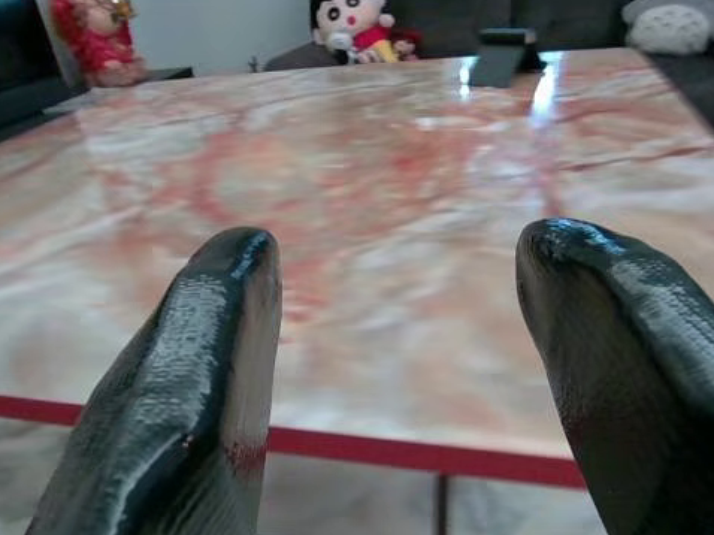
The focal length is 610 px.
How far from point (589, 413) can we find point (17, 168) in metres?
0.791

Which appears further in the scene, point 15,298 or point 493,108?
point 493,108

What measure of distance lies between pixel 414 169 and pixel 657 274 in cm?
49.0

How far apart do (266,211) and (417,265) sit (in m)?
0.161

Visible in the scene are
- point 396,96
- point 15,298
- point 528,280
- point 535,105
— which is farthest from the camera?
point 396,96

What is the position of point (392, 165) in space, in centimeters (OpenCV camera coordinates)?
(3.1, -9.5, 56.6)

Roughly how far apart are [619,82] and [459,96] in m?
0.190

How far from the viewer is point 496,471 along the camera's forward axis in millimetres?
251

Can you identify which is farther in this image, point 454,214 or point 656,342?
point 454,214

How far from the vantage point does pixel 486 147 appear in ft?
1.917

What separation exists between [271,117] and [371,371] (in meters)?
0.555

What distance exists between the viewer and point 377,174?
1.804 ft

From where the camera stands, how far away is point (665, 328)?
63 millimetres

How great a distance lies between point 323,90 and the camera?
2.905 feet

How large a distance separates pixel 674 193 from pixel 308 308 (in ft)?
0.937

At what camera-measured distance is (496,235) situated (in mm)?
419

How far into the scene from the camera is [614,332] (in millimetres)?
68

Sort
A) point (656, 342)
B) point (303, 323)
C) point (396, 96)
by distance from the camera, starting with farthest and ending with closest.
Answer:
point (396, 96)
point (303, 323)
point (656, 342)

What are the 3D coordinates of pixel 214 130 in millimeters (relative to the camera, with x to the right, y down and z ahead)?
(-179, -170, 757)

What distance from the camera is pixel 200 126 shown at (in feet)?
2.593

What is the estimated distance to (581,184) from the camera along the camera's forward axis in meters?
0.481

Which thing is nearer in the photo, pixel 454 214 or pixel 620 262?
pixel 620 262

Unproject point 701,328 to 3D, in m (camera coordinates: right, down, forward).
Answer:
(0.035, 0.006, 0.062)
